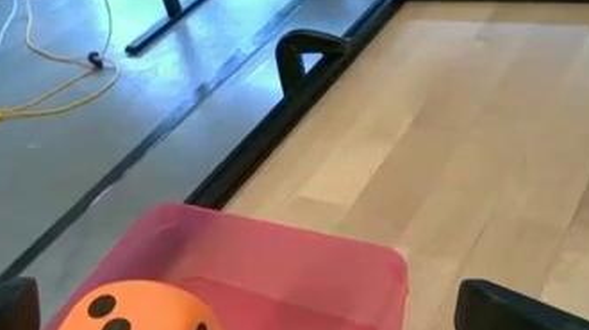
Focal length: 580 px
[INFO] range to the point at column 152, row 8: 10.6 ft.
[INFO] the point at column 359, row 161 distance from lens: 1.7 ft.
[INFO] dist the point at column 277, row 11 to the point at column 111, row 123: 3.3 ft.
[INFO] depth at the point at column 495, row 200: 1.5 ft.
